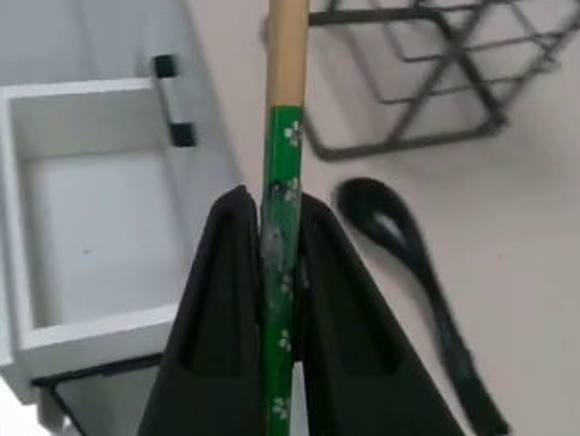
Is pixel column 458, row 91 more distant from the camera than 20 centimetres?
Yes

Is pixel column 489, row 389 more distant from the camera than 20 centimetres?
Yes

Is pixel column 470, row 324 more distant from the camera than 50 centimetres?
No

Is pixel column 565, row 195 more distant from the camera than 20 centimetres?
Yes

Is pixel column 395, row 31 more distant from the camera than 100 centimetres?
No

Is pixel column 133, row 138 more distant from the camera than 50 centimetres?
Yes

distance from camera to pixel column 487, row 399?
That's 30.5 centimetres.

